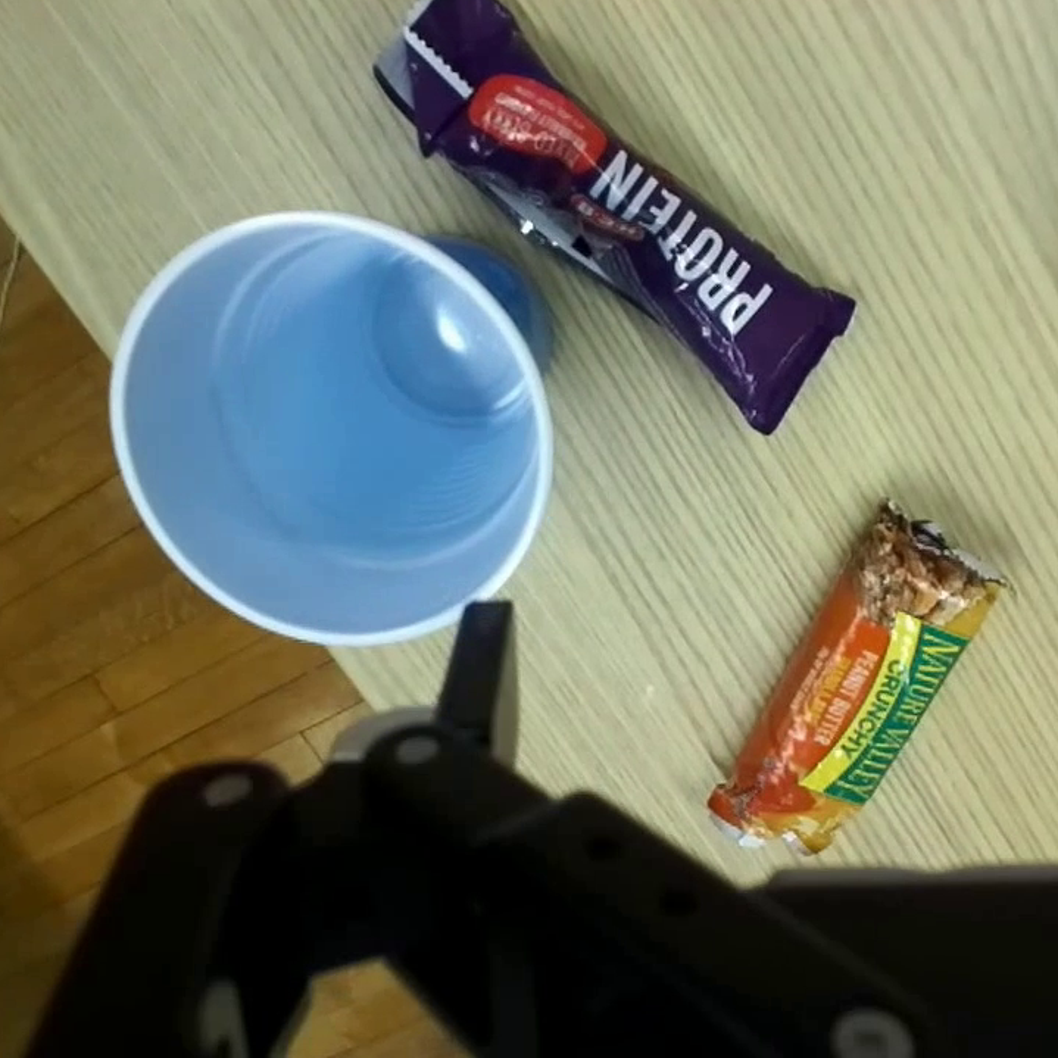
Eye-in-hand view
The Nature Valley granola bar near column 860, row 690 measures four centimetres across.
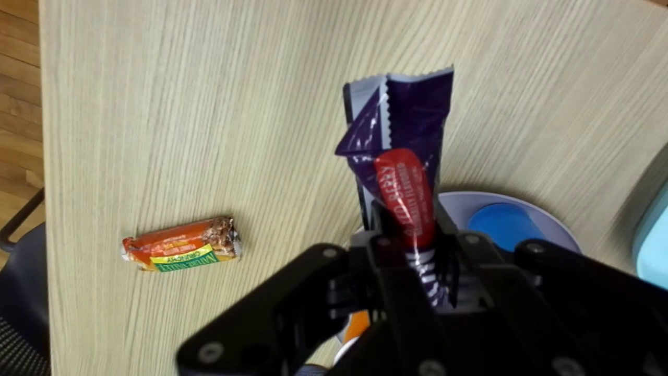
The orange wrapper near column 180, row 244 measures four centimetres across.
